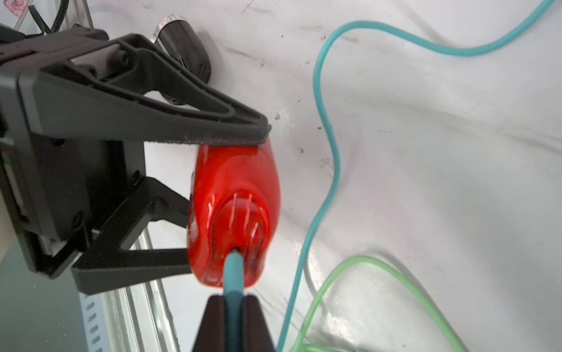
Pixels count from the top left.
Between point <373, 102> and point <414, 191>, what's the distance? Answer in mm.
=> 53 mm
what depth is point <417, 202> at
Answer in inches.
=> 7.2 in
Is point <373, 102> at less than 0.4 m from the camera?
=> yep
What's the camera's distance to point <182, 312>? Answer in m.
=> 0.259 m
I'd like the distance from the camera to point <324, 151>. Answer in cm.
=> 20.7 cm
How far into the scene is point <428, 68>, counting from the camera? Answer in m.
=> 0.181 m
